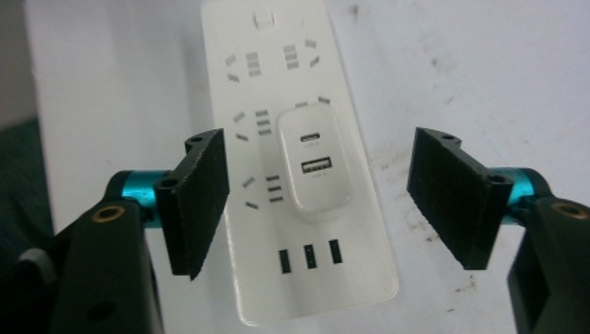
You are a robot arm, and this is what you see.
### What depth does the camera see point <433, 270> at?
18.4 centimeters

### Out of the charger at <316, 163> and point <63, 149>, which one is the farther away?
point <63, 149>

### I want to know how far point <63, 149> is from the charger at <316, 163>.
19.2 centimeters

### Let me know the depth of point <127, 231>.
6.6 centimeters

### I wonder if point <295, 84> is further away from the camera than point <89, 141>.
no

